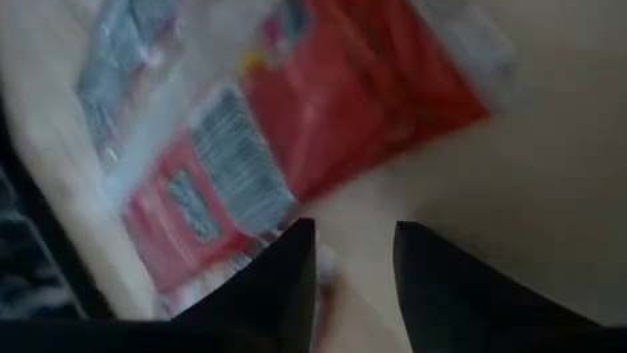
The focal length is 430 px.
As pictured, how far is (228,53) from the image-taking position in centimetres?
12.4

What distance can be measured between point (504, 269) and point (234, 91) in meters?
0.086

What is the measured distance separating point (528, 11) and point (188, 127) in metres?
0.116

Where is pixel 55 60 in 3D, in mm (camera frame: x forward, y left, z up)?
(248, 148, 67)

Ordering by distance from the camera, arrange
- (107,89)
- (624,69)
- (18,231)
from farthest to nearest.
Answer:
1. (18,231)
2. (107,89)
3. (624,69)

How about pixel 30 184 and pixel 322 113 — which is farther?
pixel 30 184

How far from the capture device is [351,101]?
9.6 centimetres

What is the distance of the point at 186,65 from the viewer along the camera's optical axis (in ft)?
0.468

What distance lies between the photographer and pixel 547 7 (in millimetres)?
65

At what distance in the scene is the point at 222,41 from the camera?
12.5cm

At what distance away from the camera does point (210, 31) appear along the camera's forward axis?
0.419 ft

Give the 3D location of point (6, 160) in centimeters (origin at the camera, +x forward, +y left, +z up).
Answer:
(43.6, 30.8, 1.6)

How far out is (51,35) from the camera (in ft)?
0.779

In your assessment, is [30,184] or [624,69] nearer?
[624,69]

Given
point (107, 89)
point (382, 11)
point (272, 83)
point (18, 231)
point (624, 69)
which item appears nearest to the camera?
point (624, 69)

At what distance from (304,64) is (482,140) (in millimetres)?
45

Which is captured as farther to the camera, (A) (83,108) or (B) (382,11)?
(A) (83,108)

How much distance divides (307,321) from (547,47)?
0.063 m

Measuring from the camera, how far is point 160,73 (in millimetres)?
157

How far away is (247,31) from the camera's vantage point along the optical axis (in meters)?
0.115

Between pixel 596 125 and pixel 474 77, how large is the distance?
0.021m

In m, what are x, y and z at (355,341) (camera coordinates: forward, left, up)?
(0.131, -0.013, -0.050)
